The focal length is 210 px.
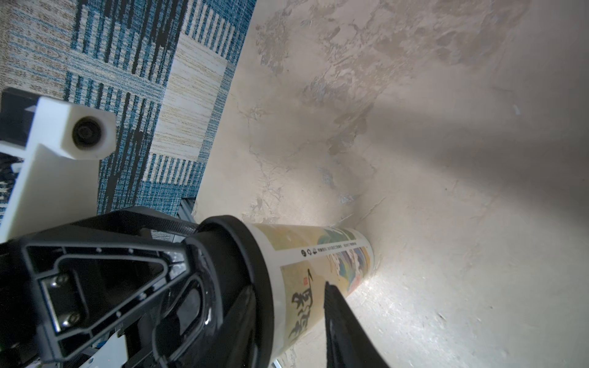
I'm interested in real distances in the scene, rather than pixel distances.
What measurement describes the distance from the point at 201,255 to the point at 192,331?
1.45 inches

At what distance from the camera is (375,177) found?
239 millimetres

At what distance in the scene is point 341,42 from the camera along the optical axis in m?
0.286

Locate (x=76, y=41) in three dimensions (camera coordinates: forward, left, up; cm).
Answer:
(35.2, 36.5, 22.4)

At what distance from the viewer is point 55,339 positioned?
10.9 cm

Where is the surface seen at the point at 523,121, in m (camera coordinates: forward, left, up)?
(0.166, -0.187, 0.046)

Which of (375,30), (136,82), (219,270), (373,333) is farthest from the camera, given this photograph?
(136,82)

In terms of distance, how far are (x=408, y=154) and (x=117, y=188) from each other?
23.32 inches

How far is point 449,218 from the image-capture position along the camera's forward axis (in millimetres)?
191

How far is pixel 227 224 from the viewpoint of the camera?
0.111 m

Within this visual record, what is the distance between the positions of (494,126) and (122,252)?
0.290 metres

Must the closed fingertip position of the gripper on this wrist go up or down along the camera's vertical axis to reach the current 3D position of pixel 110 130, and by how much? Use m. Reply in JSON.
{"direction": "up", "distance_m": 0.084}

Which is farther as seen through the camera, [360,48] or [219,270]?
[360,48]

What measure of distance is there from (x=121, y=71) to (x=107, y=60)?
0.023 m

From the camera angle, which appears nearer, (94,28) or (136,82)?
(94,28)

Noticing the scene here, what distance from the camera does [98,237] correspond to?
11.9 centimetres

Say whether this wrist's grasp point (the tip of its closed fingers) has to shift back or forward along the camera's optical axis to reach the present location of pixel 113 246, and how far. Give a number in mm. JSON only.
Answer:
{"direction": "forward", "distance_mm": 22}

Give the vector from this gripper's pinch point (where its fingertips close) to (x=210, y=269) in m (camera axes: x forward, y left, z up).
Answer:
(0.007, 0.040, 0.010)

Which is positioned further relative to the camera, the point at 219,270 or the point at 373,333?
the point at 373,333

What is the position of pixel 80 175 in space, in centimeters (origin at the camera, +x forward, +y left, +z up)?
(14.6, 14.9, 0.4)

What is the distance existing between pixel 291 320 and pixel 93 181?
6.74 inches

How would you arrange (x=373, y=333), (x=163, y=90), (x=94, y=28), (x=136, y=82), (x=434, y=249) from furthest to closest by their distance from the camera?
(x=163, y=90), (x=136, y=82), (x=94, y=28), (x=373, y=333), (x=434, y=249)

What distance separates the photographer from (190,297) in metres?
0.115

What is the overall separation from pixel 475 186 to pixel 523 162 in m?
0.034

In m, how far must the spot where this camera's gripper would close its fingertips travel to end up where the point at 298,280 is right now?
0.018

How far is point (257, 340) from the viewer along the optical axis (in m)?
0.092

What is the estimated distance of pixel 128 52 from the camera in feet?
1.307
